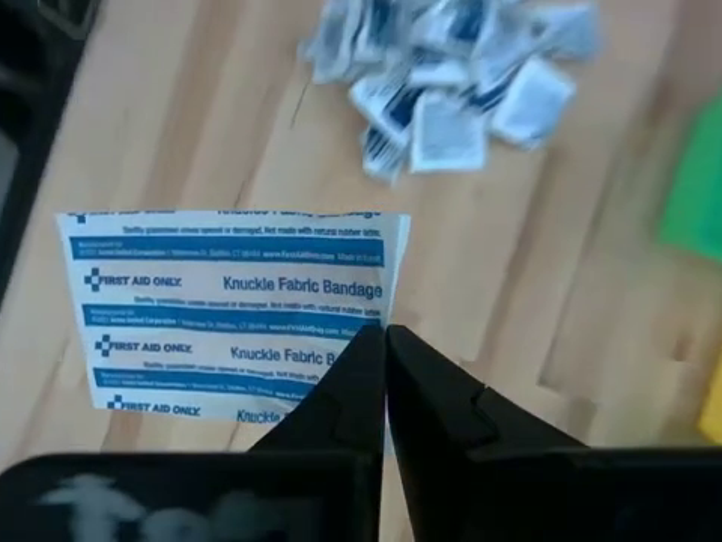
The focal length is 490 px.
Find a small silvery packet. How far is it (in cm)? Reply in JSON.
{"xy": [525, 118], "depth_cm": 31.7}
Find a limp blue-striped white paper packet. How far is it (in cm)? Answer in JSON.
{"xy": [227, 298], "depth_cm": 14.0}
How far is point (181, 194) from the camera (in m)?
0.33
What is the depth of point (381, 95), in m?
0.31
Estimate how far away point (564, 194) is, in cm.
32.3
